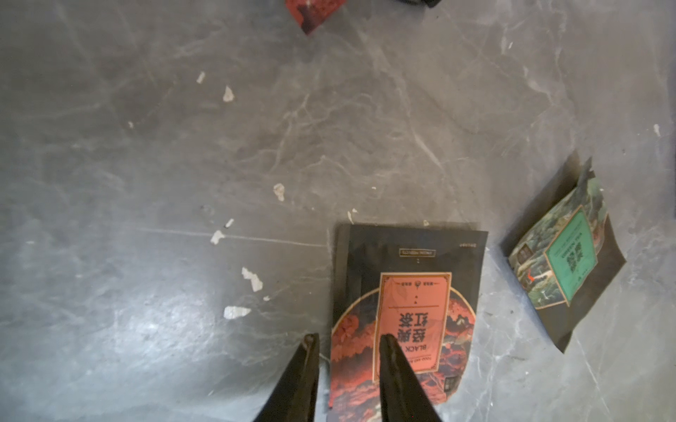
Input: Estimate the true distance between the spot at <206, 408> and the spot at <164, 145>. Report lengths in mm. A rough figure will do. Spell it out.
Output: ninety-six millimetres
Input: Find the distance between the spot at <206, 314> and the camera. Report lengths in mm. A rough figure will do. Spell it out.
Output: ninety-one millimetres
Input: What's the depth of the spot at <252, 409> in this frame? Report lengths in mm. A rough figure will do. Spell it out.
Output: one hundred one millimetres
